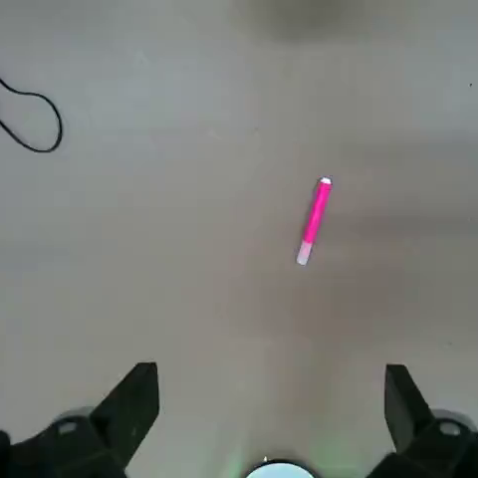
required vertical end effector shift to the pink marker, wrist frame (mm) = up 35
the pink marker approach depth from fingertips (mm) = 415
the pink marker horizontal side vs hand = right
